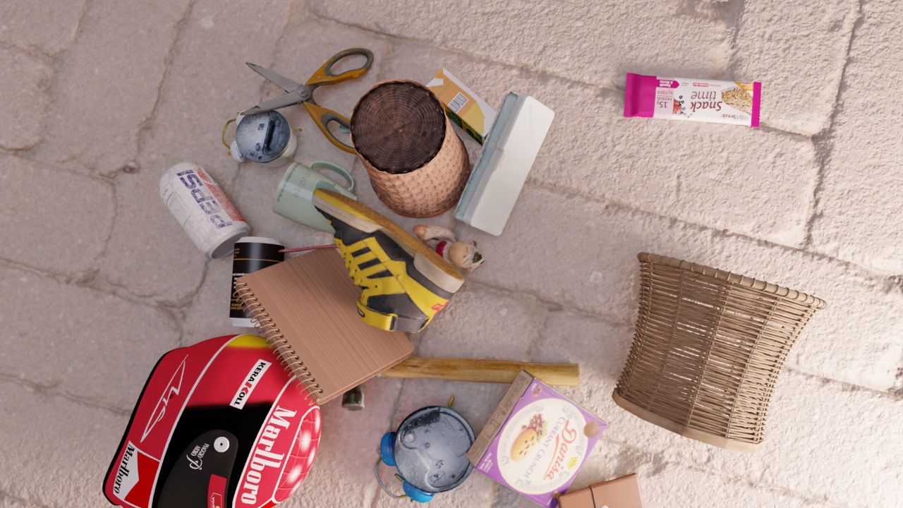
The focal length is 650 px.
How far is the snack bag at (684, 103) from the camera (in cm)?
95.8
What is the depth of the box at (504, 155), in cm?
92.0
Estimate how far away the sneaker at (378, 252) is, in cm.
87.9
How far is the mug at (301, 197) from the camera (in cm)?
95.6
